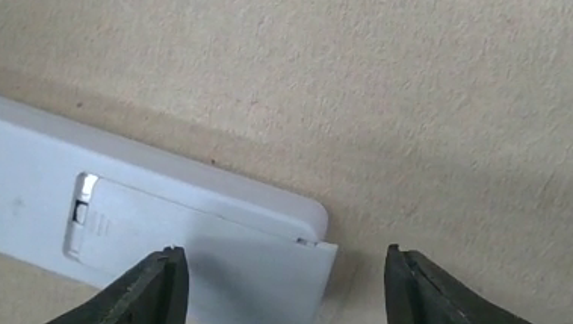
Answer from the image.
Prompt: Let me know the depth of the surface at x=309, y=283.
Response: The surface at x=309, y=283 sits about 157 mm away.

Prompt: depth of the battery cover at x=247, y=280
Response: Estimated at 160 mm.

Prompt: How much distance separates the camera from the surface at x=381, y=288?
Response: 177 mm from the camera.

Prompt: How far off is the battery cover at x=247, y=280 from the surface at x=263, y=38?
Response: ~61 mm

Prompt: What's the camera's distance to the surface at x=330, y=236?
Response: Depth: 177 mm.

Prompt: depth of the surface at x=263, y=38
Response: About 168 mm.

